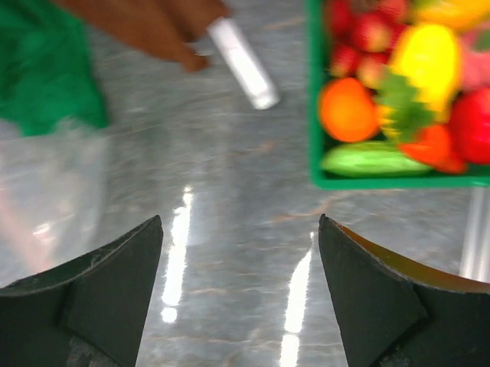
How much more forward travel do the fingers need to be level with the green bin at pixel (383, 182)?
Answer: Close to 13.4 cm.
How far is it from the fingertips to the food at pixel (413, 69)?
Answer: approx 25.3 cm
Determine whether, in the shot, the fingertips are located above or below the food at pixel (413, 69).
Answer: The fingertips appear below the food at pixel (413, 69) in the shot.
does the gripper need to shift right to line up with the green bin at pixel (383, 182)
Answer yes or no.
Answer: Yes.
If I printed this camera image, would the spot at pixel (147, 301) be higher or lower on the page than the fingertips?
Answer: The spot at pixel (147, 301) is lower in the camera image.
